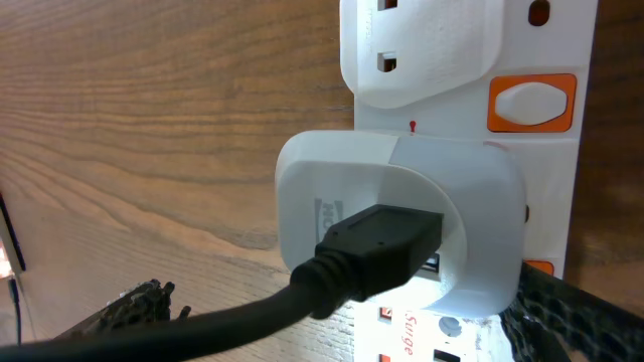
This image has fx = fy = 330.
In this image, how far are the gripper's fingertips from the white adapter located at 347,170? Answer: Estimated at 1.6 in.
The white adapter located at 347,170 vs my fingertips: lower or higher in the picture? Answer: In the picture, the white adapter located at 347,170 appears higher than the fingertips.
